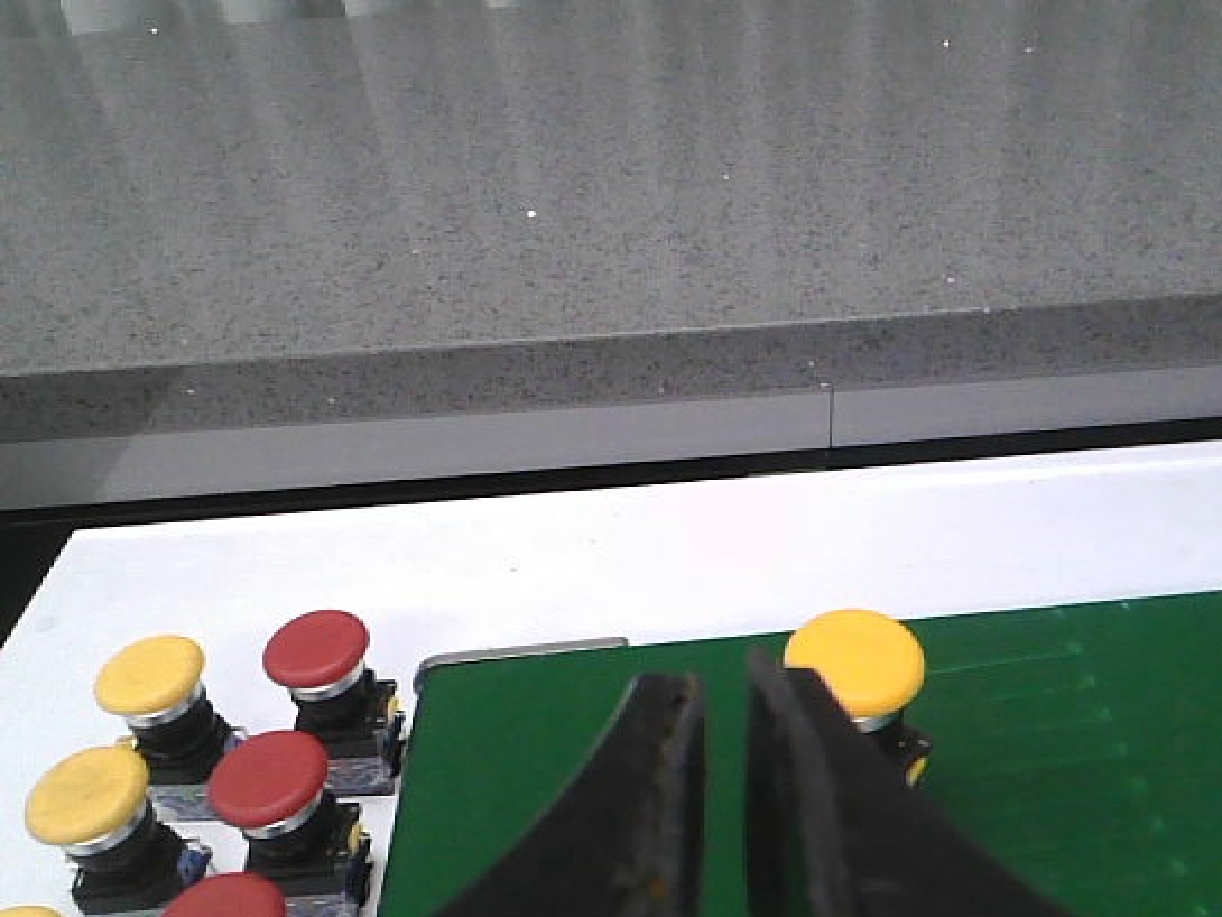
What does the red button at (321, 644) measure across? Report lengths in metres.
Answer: 0.038 metres
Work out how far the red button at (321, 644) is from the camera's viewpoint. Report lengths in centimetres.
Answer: 41.5 centimetres
